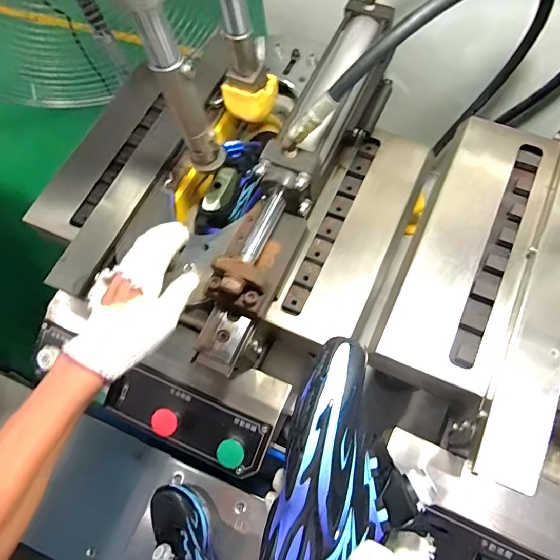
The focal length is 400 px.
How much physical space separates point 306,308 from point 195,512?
0.441m

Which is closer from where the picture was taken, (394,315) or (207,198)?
(394,315)

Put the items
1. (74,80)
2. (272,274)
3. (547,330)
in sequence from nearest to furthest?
1. (547,330)
2. (272,274)
3. (74,80)

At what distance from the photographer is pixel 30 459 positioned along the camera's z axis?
0.356 m

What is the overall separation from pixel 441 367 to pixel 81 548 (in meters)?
0.721

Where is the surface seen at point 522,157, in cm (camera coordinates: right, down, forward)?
(31.5, -15.7, 51.5)

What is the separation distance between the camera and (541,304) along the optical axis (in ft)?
1.362

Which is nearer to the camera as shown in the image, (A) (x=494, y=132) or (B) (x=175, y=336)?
(A) (x=494, y=132)

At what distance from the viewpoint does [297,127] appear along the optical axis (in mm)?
476

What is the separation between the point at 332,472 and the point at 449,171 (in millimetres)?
416

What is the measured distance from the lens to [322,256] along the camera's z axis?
578 mm

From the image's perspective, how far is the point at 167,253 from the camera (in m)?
0.440

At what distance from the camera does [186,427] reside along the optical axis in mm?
604

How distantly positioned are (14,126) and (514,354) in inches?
96.48

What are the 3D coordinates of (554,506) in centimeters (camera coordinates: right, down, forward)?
(31.6, 26.1, 42.8)

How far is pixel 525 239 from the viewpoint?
462 millimetres

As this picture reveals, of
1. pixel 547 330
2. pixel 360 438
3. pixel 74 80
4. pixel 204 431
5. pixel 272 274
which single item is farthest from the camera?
pixel 74 80

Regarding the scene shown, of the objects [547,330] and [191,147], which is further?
[191,147]

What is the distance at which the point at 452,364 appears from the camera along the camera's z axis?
0.430 m

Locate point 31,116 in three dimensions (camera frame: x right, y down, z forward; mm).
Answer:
(-1218, -797, 2118)

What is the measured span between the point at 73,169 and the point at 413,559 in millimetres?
707

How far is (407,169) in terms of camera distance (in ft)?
2.020

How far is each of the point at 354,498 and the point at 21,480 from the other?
286 millimetres
